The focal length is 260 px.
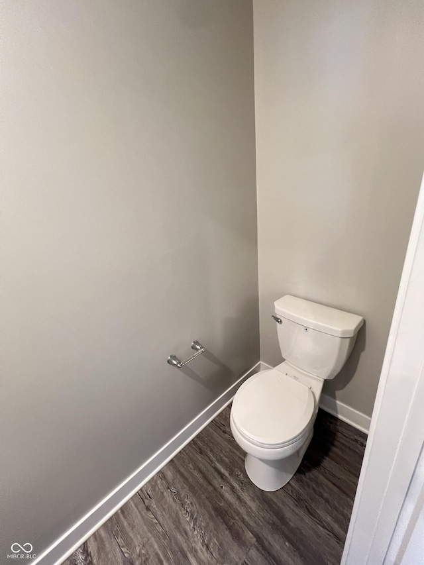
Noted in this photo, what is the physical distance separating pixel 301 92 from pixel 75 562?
237 centimetres

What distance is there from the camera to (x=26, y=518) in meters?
0.99

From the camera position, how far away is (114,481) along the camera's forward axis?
4.18 feet

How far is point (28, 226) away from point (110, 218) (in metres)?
0.27

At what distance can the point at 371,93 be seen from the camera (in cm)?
104

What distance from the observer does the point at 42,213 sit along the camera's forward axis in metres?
0.82

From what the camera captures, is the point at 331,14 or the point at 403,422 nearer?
the point at 403,422

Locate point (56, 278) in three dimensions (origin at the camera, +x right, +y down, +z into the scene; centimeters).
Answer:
(-54, -1, 90)

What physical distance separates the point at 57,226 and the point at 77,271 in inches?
6.6

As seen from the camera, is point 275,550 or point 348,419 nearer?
point 275,550

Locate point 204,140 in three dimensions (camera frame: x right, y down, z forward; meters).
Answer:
(-0.04, -0.68, 1.22)

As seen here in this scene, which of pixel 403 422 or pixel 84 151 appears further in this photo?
pixel 84 151

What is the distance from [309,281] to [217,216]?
2.13ft

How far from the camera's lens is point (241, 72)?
1292 mm

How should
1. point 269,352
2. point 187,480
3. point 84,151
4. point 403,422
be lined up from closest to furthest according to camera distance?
point 403,422 → point 84,151 → point 187,480 → point 269,352

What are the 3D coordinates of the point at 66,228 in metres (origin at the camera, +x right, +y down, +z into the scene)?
(-0.50, -0.19, 0.88)

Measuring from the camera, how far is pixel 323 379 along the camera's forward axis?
1.40 m

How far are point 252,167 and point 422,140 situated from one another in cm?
77

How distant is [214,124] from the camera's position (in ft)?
4.09

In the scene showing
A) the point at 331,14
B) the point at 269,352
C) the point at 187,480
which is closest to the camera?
the point at 331,14

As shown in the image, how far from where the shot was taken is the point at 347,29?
102 centimetres

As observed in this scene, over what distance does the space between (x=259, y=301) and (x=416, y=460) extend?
1351 millimetres

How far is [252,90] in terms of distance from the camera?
1.36 metres
